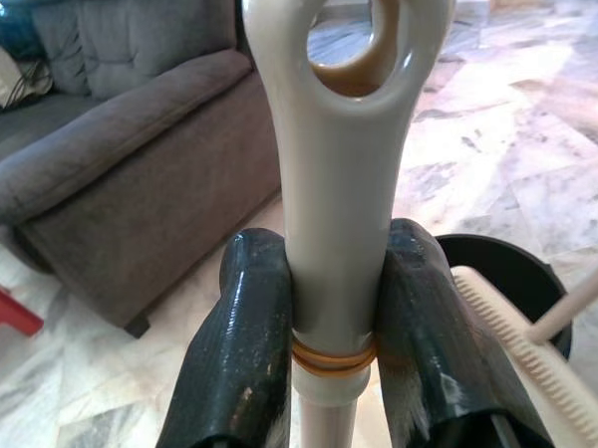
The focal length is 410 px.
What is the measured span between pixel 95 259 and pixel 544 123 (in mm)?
1475

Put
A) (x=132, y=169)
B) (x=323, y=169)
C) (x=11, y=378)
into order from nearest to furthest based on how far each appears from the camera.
(x=323, y=169) → (x=132, y=169) → (x=11, y=378)

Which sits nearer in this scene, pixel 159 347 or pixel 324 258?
pixel 324 258

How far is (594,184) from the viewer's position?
114.1 cm

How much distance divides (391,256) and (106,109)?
978 millimetres

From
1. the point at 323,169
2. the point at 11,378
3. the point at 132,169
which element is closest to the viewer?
the point at 323,169

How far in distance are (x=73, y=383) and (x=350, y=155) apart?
1.223m

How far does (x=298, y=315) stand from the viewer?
0.284ft

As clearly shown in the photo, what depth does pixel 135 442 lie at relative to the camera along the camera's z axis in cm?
88.4

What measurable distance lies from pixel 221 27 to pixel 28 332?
1042 millimetres

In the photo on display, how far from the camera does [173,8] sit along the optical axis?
999 millimetres

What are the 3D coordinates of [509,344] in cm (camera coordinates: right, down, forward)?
(22.5, 12.9, 43.0)

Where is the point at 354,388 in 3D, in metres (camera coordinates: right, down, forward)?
(0.014, 0.041, 0.102)

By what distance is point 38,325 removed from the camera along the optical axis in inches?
48.39

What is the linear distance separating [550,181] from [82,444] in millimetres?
1407

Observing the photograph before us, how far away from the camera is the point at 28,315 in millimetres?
1214

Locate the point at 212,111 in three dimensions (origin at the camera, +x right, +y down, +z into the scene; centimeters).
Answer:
(-21.4, -28.1, 100.8)

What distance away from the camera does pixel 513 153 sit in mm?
1330

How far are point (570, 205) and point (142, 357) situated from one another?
121.8cm

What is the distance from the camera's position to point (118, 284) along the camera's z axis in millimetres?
944

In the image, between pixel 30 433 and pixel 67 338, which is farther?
pixel 67 338

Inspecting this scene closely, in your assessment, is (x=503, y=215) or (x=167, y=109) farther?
(x=503, y=215)

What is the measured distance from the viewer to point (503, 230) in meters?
1.090
